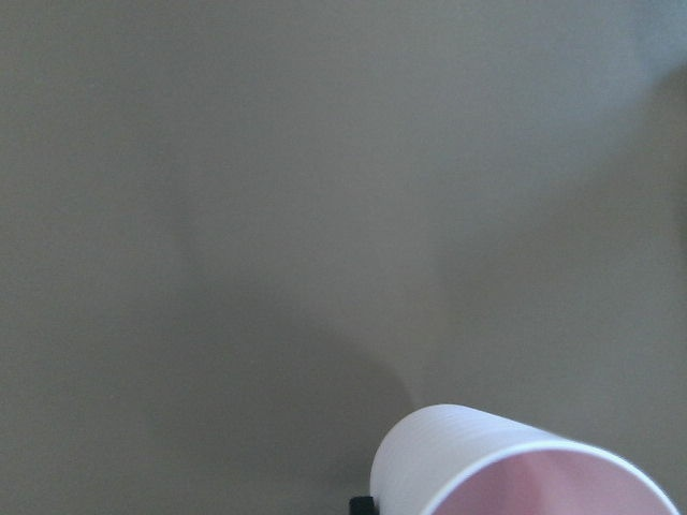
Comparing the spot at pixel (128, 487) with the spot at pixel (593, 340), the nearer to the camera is the spot at pixel (128, 487).
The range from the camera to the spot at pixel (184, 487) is 213 mm.
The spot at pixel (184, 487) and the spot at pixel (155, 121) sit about 159 mm from each other.
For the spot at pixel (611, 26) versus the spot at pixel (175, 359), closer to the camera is the spot at pixel (175, 359).
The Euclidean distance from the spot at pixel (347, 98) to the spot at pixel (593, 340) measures 166 mm.
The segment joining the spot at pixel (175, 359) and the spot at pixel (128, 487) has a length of 56 mm.
